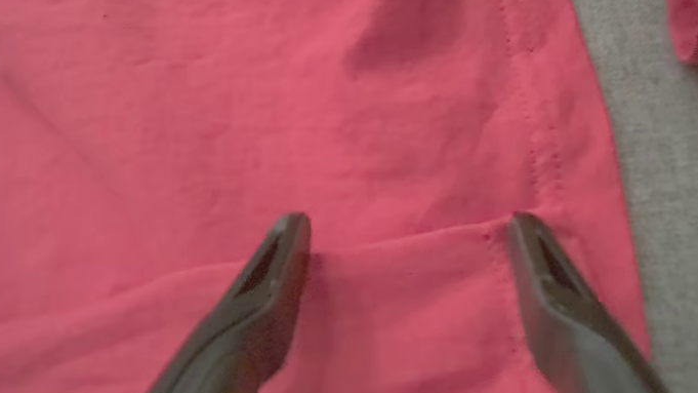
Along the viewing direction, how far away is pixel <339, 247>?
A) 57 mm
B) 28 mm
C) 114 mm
C)
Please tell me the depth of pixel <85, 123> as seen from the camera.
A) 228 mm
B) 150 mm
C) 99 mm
B)
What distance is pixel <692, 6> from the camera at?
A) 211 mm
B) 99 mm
B)
